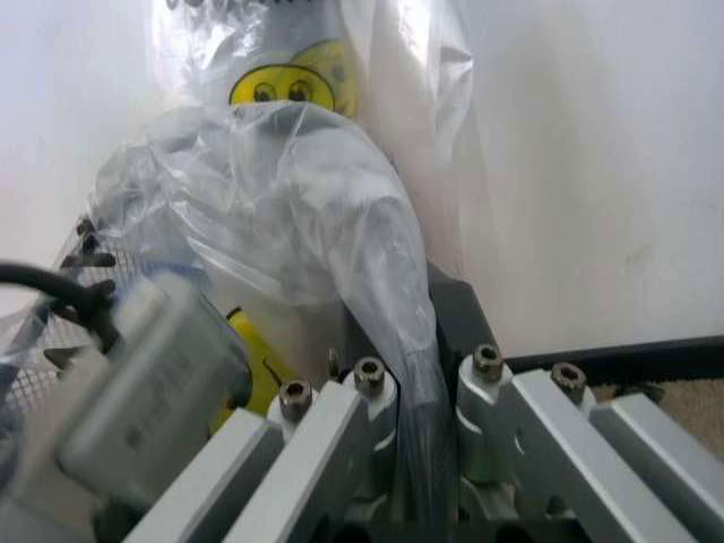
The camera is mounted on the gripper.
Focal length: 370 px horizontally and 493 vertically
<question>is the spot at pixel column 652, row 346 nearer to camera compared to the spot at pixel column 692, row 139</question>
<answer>No.</answer>
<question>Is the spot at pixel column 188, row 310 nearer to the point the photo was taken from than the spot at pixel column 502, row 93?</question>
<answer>Yes.</answer>
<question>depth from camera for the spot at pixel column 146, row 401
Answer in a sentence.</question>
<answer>The spot at pixel column 146, row 401 has a depth from the camera of 3.6 inches.</answer>
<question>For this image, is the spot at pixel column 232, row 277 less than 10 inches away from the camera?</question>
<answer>Yes.</answer>
